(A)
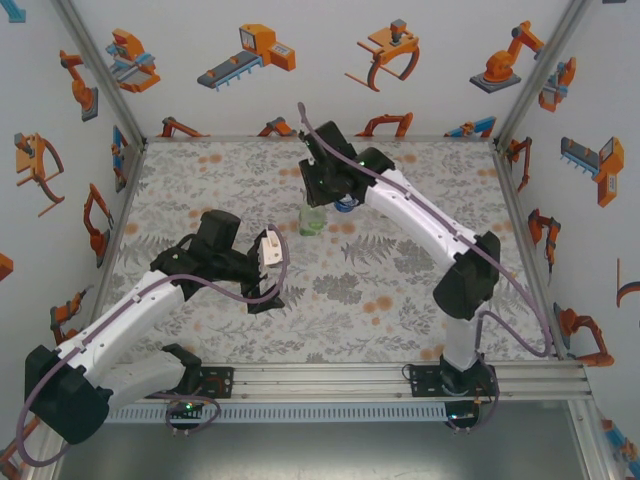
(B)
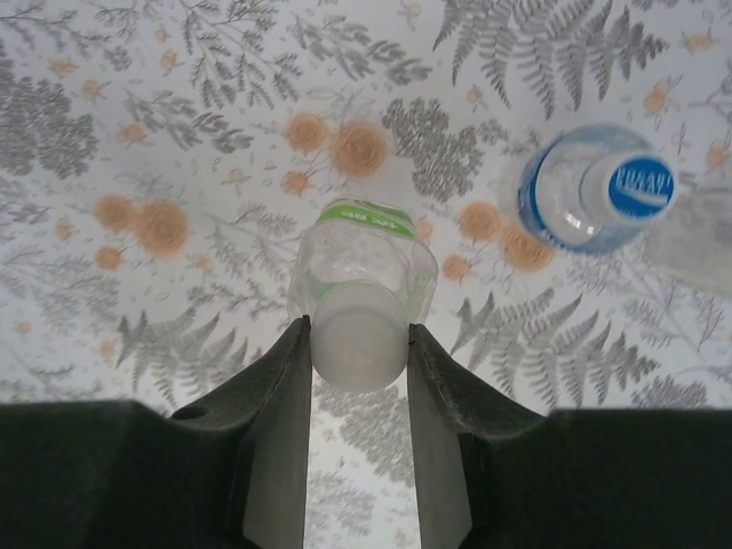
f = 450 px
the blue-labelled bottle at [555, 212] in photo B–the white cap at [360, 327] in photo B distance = 0.131 m
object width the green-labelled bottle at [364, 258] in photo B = 0.057 m
